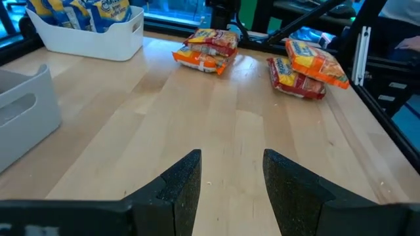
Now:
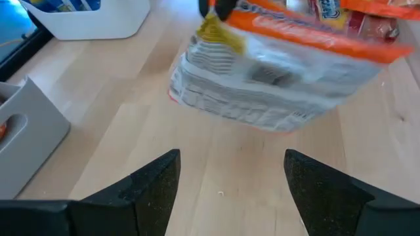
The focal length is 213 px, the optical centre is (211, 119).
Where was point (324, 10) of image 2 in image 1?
[280, 69]
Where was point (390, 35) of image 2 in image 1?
[320, 92]
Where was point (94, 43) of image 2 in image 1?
[87, 60]
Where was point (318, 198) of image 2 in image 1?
on the gripper
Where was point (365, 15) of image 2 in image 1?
[306, 77]
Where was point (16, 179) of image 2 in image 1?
[5, 158]
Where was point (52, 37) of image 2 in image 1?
[42, 47]
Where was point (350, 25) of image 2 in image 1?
[297, 81]
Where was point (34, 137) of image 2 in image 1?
[33, 121]
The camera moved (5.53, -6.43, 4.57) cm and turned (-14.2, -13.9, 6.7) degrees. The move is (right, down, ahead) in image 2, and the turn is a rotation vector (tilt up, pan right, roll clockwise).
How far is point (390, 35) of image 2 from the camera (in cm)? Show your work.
Match in image 1: (320, 92)
Lens distortion: small
With the camera's turn undone = (320, 92) rotated by (14.2, 13.9, -6.7) degrees = (401, 4)
Shift in y = 4 - 35 = -31 px
Pixels from centre = 4 - 119 = -115 px
Depth = (focal length * move down - pixels from centre * move ahead) / shift = (213 * (-6.43) - (-115) * 4.57) / (-31) = (-1369.59 - (-525.55)) / (-31) = -844.04 / (-31) = 27.2 cm
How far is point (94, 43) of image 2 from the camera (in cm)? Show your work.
Match in image 1: (87, 60)
Lens distortion: small
With the camera's turn undone = (87, 60) rotated by (14.2, 13.9, -6.7) degrees = (132, 20)
Shift in x = 132 - 94 = 38 px
Pixels from centre = 132 - 211 = -79 px
Depth = (focal length * move right - pixels from centre * move ahead) / shift = (213 * 5.53 - (-79) * 4.57) / 38 = (1177.89 - (-361.03)) / 38 = 1538.92 / 38 = 40.5 cm
